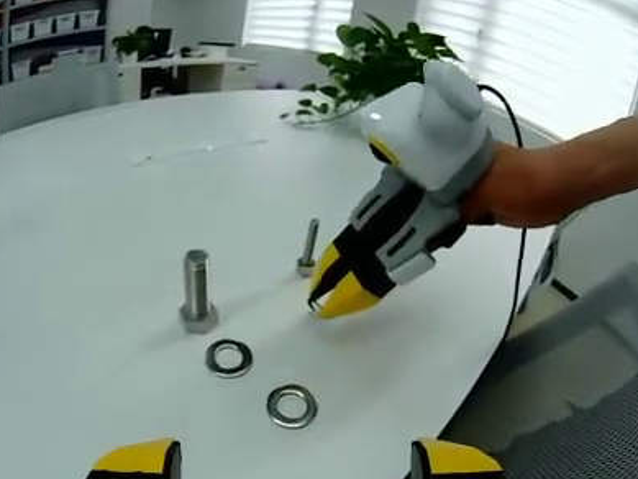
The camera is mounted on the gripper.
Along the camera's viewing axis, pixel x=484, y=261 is 468 mm out.
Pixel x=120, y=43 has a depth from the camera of 2275 mm.
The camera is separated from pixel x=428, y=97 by 185 mm.
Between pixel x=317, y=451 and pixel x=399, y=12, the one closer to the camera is pixel x=317, y=451.
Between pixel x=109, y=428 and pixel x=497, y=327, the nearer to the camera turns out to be pixel x=109, y=428.
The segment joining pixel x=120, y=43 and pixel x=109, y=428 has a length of 3179 mm.
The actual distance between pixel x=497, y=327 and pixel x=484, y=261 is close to 143 mm.
